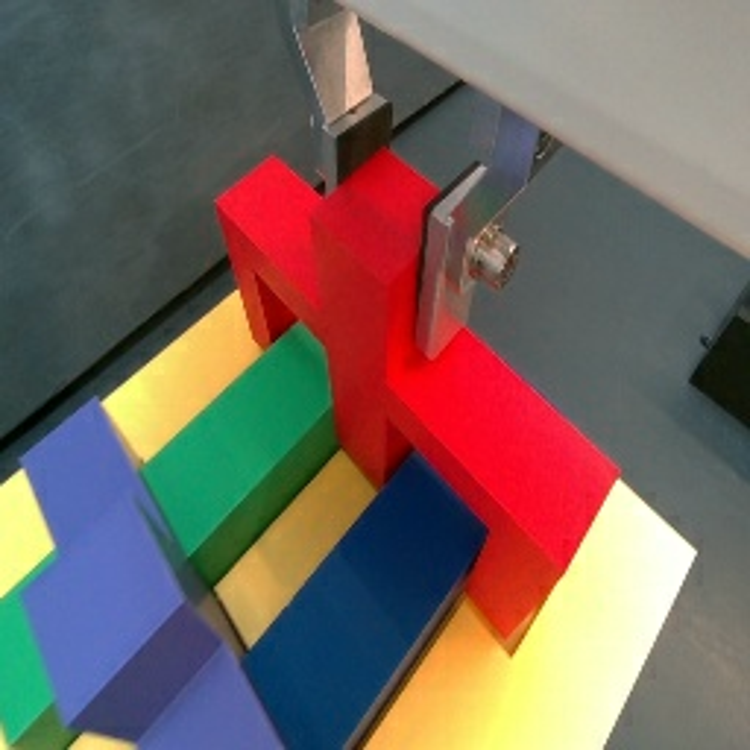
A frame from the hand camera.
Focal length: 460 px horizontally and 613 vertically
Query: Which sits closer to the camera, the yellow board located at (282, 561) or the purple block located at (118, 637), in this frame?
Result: the purple block
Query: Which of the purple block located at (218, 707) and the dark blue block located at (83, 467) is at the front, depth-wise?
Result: the purple block
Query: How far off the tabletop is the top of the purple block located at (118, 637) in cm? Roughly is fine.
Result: about 13 cm
